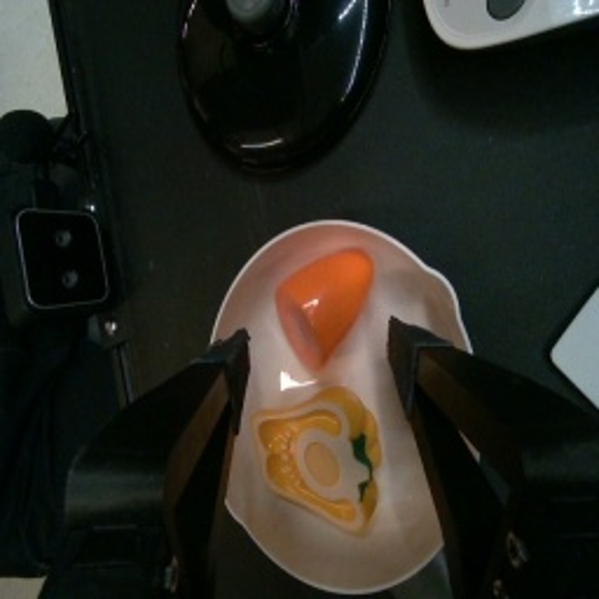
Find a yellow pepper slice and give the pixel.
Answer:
(312, 457)

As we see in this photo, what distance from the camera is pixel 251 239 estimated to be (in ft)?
0.64

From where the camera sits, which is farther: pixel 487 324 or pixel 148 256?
pixel 148 256

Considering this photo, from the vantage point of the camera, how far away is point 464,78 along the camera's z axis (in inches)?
6.31

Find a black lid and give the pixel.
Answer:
[281, 76]

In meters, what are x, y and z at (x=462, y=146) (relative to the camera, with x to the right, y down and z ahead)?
(0.071, -0.050, 0.161)

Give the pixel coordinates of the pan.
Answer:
[237, 284]

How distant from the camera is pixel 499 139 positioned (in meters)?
0.16

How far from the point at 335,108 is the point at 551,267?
105 millimetres

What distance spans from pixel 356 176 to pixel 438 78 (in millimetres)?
48

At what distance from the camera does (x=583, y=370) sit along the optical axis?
0.14 m

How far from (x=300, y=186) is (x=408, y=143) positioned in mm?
54

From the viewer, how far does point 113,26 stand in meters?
0.23

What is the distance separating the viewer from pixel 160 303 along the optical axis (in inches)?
8.50

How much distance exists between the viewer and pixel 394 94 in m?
0.17

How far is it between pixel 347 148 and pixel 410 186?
3.3 centimetres

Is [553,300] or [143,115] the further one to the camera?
[143,115]

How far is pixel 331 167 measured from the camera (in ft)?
0.59

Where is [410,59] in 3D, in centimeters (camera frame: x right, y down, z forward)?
(5.0, -8.2, 16.8)
